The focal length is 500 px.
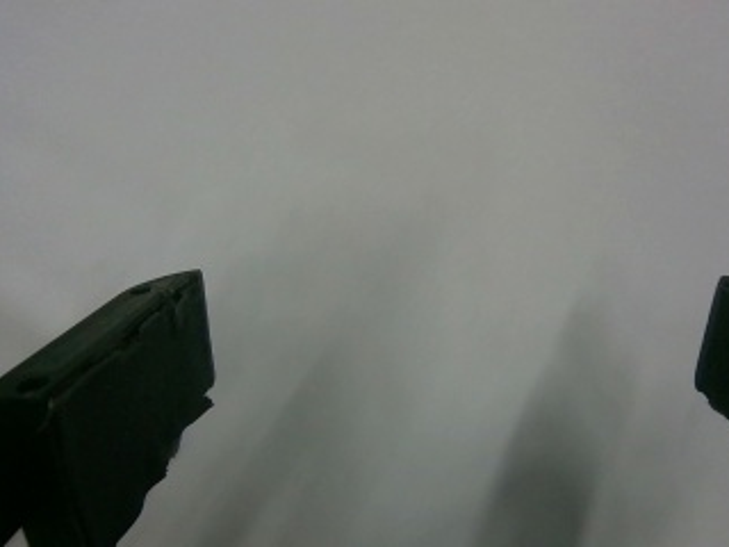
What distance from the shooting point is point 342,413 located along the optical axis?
0.400ft

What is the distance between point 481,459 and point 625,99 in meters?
0.142

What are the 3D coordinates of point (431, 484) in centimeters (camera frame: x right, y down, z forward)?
(1.6, 4.9, 11.4)

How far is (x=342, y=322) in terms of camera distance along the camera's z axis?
13.3cm

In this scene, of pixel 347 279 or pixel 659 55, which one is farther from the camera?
pixel 659 55

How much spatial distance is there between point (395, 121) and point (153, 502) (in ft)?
0.421

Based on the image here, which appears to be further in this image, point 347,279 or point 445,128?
point 445,128

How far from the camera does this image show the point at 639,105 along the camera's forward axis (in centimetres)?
17.3

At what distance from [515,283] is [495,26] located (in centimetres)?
11.5

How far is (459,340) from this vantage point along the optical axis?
131mm

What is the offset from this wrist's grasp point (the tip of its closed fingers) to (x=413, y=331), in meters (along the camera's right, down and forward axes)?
(-0.006, 0.008, 0.020)

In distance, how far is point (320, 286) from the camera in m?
0.138

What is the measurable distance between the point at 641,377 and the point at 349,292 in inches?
3.22

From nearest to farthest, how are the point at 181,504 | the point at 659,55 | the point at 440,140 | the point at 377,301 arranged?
the point at 181,504, the point at 377,301, the point at 440,140, the point at 659,55

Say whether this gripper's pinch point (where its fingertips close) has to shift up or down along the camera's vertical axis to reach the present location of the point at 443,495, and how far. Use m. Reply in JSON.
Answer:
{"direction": "down", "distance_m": 0.044}

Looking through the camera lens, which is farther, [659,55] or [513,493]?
[659,55]

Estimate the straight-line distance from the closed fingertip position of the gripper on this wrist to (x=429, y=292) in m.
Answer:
0.025

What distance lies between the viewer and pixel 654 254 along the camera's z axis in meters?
0.144

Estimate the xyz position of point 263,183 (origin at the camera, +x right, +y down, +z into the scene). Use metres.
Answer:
(-0.030, -0.027, 0.154)

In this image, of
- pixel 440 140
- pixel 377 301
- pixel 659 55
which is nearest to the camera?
pixel 377 301

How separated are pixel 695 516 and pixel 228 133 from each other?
6.62 inches

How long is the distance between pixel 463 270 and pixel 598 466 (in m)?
0.061

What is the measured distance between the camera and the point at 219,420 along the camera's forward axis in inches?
4.77

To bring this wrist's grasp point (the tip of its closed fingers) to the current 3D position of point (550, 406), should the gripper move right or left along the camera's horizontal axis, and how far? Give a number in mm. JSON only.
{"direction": "right", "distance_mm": 28}

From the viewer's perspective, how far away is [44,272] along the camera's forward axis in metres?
0.139

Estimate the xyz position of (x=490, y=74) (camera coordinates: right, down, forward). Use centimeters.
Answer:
(4.7, -7.4, 17.9)

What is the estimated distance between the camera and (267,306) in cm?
13.5
